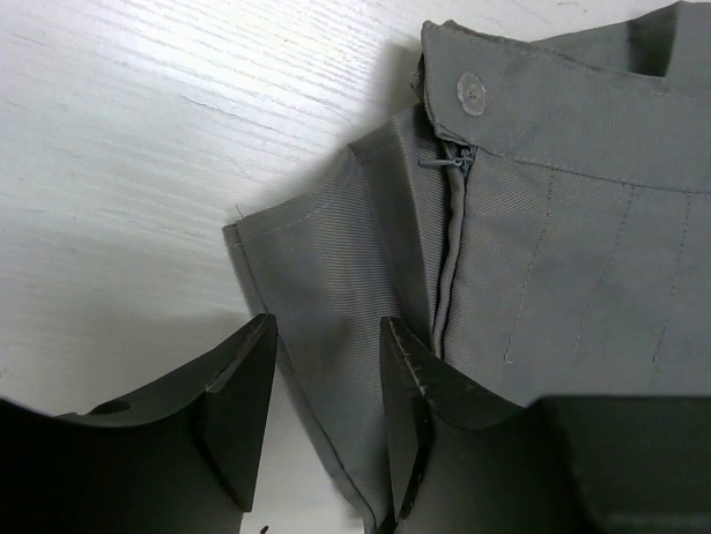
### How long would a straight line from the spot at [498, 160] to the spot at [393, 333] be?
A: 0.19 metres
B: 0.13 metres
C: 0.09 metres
C

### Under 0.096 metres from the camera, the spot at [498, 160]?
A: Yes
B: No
B

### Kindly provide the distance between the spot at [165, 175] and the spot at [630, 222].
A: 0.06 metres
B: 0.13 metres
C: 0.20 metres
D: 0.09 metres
C

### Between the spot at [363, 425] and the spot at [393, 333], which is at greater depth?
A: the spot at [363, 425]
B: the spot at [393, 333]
A

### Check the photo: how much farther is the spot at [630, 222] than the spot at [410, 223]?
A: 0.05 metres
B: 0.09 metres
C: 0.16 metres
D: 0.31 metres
A

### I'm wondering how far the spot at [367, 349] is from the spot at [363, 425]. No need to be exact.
0.03 metres

